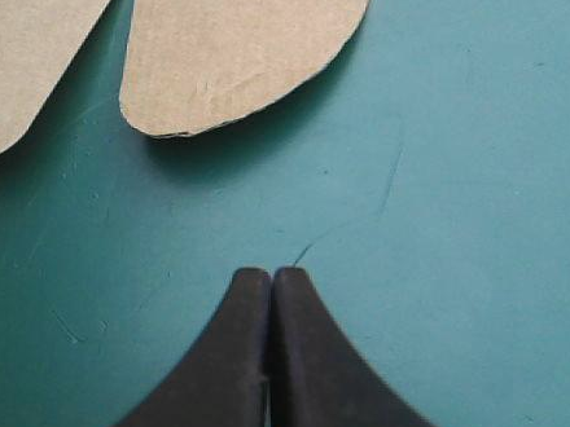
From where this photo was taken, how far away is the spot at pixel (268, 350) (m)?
0.10
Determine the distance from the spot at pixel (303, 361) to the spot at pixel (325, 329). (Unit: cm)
1
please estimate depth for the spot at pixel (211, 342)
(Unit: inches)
4
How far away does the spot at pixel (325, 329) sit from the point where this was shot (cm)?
10
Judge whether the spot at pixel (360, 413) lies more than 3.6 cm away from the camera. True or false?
true
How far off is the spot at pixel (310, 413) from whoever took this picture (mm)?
76
